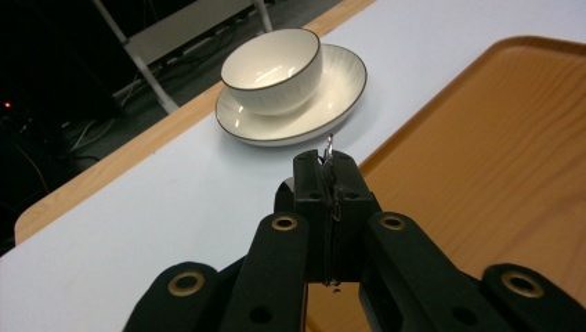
[request] Determine whether the bowl at (271, 69) is narrower than 260 mm. Answer yes or no.
[reply] yes
